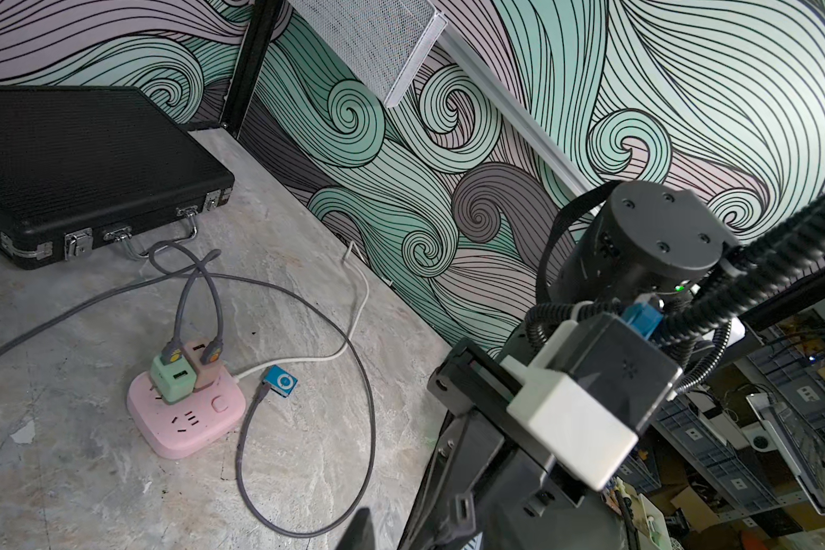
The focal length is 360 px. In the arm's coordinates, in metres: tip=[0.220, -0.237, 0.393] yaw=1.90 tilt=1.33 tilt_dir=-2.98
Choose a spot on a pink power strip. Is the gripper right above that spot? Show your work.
Pink power strip: at (185, 423)
Spot straight below the gripper: below the picture
Offset right in the picture ≈ -0.080 m
Offset up in the picture ≈ 0.171 m
Picture right, in the arm's axes = (cos(yaw), sin(yaw)) = (cos(1.90), sin(1.90)) = (-0.323, 0.946)
Picture up, in the arm's axes = (-sin(yaw), cos(yaw)) = (-0.946, -0.323)
Move = offset right · picture right + offset up · picture up = -0.080 · (-0.323, 0.946) + 0.171 · (-0.946, -0.323) = (-0.136, -0.131) m
New position = tip + move = (0.220, -0.237) + (-0.136, -0.131) = (0.084, -0.368) m
Distance to move = √((-0.136)² + (-0.131)²) = 0.189 m
Lined up (within 0.02 m)? 0.189 ≥ 0.02, so no
